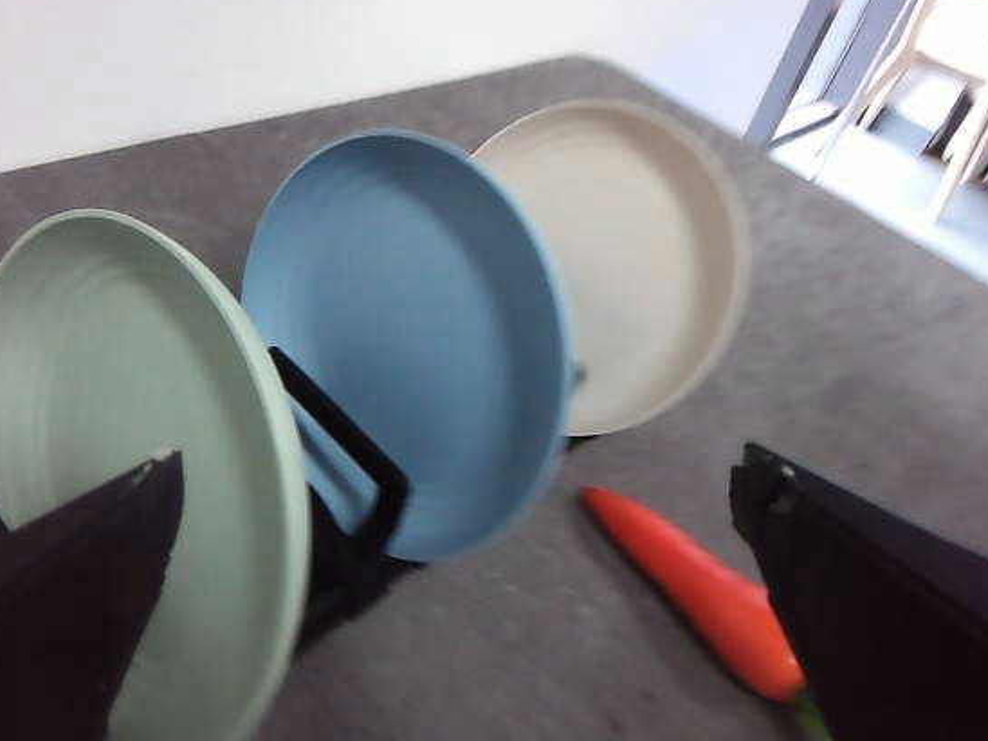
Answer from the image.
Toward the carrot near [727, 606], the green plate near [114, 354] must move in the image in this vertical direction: down.
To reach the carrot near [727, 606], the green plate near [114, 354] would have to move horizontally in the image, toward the right.
